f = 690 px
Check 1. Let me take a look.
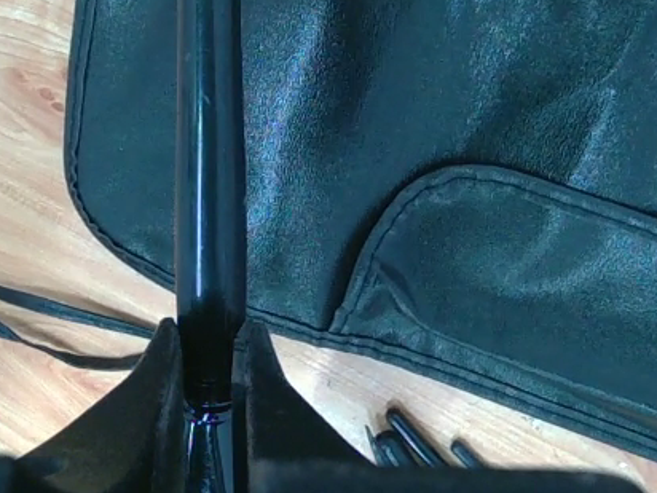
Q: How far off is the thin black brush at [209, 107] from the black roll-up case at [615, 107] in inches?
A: 4.3 inches
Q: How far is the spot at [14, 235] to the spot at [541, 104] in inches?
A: 7.0 inches
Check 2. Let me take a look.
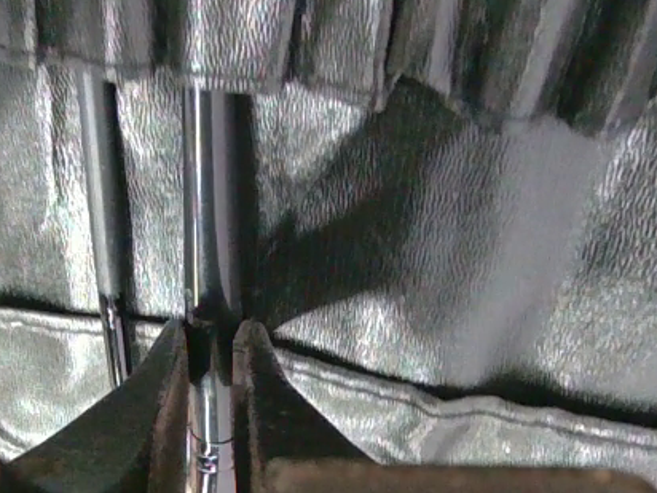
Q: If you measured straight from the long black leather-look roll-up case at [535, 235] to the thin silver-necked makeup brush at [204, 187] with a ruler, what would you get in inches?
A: 2.3 inches
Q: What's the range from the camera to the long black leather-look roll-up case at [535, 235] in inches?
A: 5.0 inches
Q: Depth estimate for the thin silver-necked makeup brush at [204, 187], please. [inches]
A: 4.8 inches
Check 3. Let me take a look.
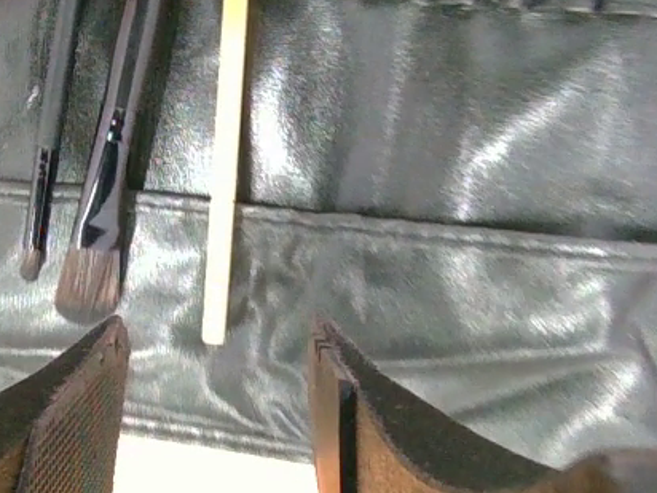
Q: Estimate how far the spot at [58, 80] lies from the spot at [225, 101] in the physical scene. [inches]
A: 1.9 inches
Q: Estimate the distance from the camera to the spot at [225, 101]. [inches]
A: 7.4 inches
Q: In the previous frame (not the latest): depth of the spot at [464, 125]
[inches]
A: 4.6 inches
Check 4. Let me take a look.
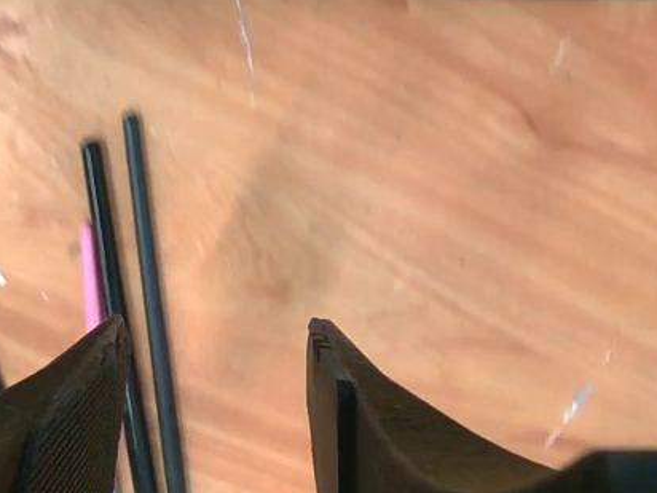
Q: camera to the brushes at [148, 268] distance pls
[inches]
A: 7.9 inches
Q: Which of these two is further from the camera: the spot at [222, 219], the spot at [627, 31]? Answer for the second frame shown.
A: the spot at [222, 219]
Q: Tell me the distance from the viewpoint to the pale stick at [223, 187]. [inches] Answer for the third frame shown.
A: 7.7 inches
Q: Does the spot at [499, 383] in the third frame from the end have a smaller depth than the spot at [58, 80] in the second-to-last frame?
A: yes
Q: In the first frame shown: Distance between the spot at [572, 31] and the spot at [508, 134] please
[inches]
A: 1.2 inches
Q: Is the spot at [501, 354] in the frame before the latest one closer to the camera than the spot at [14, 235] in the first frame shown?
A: yes
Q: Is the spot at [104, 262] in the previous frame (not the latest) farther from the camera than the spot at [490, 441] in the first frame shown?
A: no
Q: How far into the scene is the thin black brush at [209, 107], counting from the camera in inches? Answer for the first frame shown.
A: 5.0 inches
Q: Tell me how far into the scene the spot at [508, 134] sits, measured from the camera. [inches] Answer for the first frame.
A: 7.4 inches
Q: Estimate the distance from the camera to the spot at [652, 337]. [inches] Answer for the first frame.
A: 7.8 inches
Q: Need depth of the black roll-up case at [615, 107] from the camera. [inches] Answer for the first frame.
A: 7.2 inches
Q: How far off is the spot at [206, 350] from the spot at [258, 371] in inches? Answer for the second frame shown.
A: 0.7 inches
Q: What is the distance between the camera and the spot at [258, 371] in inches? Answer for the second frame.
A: 4.3 inches
